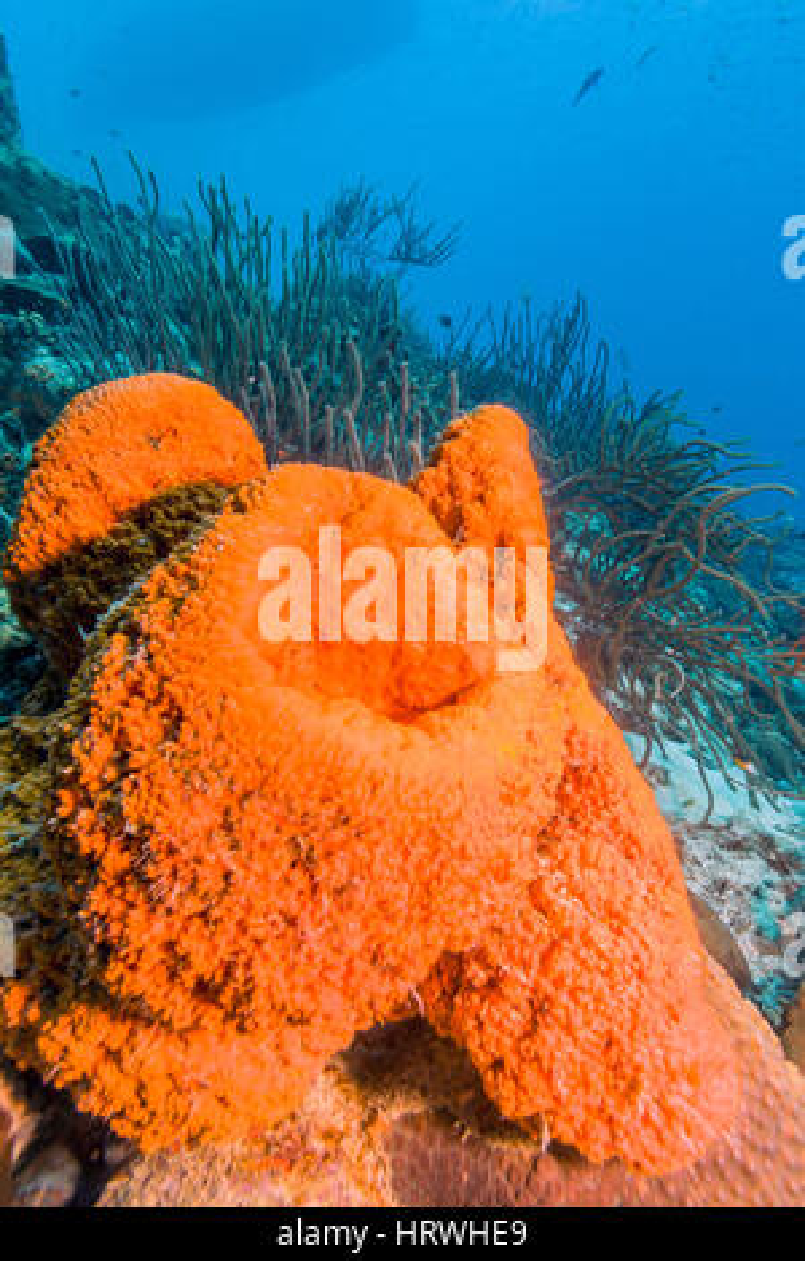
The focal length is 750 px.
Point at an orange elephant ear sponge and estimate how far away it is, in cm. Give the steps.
Position in the image: (583, 908)
Opposite edges: (481, 409), (642, 1171)
Size in pixels = sqrt((642 - 481)^2 + (1171 - 409)^2) = 779 px
Actual size ≈ 65.0 cm
Depth = focal length * actual size / size in pixels = 750 * 65.0 / 779 = 62.6 cm
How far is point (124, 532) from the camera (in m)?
0.778
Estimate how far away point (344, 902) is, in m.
0.533
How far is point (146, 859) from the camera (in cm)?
51.9
